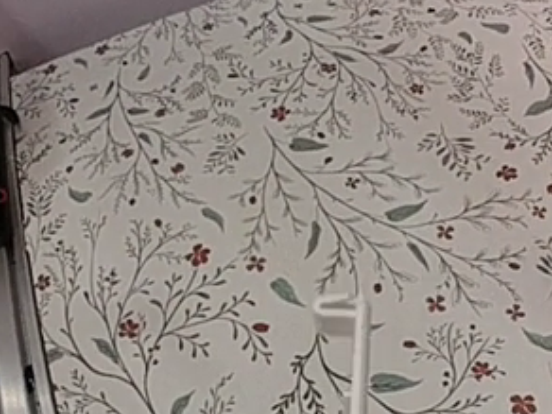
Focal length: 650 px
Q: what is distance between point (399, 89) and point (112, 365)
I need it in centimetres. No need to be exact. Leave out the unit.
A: 34
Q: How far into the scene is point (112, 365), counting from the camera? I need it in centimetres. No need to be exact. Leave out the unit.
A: 43
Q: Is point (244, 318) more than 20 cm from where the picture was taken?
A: Yes.
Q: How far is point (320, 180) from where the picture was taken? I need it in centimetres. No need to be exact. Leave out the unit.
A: 52
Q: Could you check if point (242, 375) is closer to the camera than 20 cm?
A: No.
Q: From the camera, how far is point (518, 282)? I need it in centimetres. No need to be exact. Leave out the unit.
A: 42
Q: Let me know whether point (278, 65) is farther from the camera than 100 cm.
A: No.
